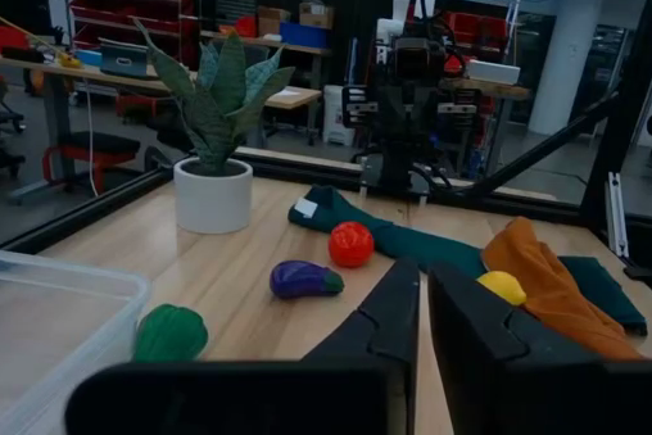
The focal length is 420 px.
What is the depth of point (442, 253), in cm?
54.7
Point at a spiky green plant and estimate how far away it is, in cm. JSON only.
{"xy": [221, 99], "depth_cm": 49.7}
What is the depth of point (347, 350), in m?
0.060
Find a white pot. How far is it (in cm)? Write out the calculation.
Location: (212, 196)
Edge pixels: (176, 195), (250, 195)
Apparent size = 250 - 176 = 74 px
Actual size ≈ 9.0 cm
Distance = focal length · actual size / apparent size = 420 · 9.0 / 74 = 51.1 cm
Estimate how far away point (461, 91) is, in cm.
56.7
